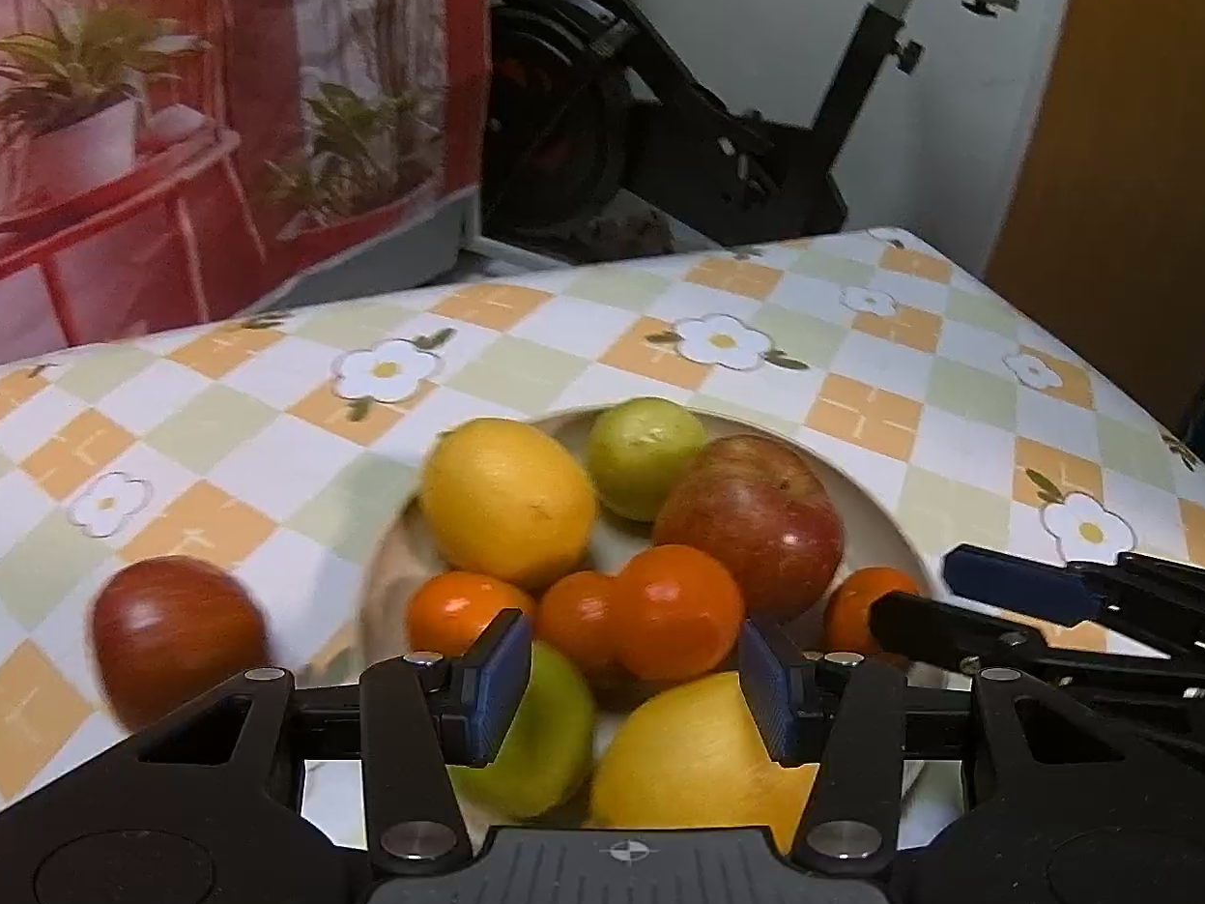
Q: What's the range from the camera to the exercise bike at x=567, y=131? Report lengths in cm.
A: It's about 120.4 cm away.
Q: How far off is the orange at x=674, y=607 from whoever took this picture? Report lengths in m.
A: 0.181 m or so.
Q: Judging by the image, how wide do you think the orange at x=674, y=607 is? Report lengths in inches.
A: About 1.4 in, judging by the image.
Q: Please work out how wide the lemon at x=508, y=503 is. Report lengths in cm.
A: It's about 5.8 cm across.
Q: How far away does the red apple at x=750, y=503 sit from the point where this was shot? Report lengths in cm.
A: 21.4 cm or so.
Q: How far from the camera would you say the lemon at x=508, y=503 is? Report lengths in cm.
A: Depth: 22.2 cm.
